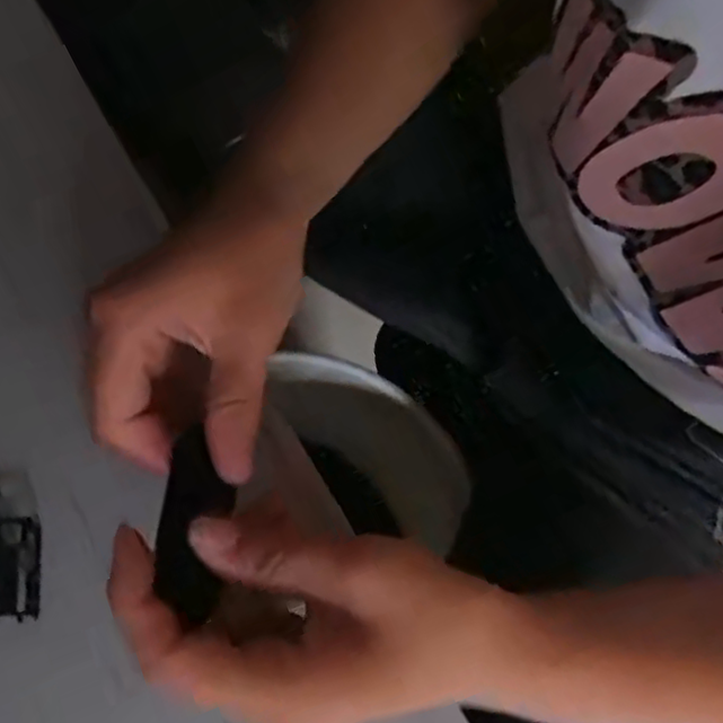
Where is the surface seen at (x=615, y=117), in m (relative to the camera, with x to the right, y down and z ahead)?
(0.088, -0.087, 0.270)

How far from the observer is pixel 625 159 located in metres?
0.28

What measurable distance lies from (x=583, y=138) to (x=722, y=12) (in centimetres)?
6.3

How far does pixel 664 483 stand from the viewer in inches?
17.60

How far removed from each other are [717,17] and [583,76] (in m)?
0.05

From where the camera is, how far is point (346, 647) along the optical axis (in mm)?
199

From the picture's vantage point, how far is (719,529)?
0.43 meters

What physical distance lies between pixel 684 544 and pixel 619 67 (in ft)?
0.94

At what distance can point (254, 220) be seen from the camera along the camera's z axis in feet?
0.80

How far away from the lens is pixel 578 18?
0.27 m

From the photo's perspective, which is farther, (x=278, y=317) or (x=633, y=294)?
(x=633, y=294)

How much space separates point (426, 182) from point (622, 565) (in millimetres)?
262

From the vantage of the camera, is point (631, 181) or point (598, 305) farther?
point (598, 305)

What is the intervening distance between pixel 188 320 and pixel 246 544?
7.5 centimetres

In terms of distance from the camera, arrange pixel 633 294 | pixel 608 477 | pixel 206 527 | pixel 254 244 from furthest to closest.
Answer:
pixel 608 477, pixel 633 294, pixel 254 244, pixel 206 527

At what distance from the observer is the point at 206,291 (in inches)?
9.05

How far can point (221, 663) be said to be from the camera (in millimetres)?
190

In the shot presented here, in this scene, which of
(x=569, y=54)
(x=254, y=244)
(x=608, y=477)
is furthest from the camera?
(x=608, y=477)

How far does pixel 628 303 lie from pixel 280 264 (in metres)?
0.15

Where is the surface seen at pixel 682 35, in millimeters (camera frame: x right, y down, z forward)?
(98, -102, 239)

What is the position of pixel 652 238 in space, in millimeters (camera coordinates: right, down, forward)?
(110, -47, 294)

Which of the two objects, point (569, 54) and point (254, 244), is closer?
point (254, 244)

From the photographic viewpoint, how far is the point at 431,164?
451 mm
